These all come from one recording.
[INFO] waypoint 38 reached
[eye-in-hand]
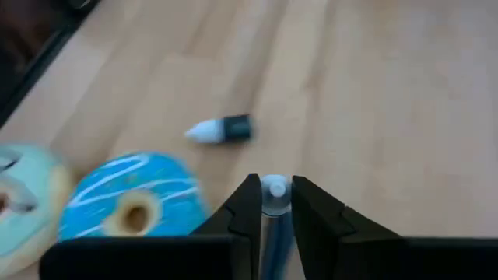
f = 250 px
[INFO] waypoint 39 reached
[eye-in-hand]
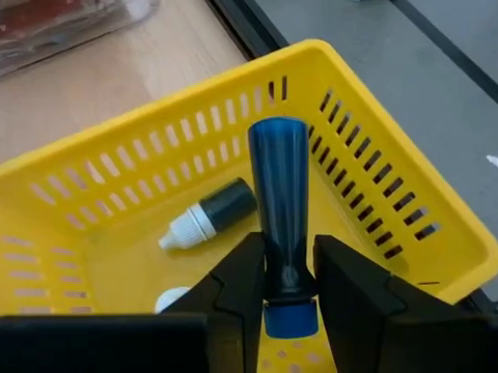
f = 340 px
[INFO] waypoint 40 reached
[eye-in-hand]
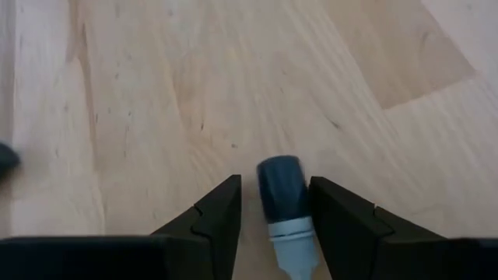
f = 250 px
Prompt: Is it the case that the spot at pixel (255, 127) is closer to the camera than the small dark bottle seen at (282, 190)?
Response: No

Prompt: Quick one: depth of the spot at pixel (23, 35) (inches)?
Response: 5.7

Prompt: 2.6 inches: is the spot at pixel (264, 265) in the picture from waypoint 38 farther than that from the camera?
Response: Yes

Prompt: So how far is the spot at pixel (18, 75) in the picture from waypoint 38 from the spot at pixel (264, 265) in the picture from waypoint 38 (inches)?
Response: 10.3

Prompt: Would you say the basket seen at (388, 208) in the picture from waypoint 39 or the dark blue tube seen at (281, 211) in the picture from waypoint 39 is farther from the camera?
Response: basket

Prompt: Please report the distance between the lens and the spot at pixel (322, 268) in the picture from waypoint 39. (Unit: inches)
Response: 3.6

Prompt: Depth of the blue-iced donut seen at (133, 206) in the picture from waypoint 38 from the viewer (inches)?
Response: 5.9

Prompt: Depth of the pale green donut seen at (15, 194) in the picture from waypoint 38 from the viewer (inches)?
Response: 6.0

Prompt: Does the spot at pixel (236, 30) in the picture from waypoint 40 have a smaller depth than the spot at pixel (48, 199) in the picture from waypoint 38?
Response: Yes

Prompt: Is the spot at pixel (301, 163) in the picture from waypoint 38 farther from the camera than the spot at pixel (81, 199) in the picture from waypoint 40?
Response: Yes

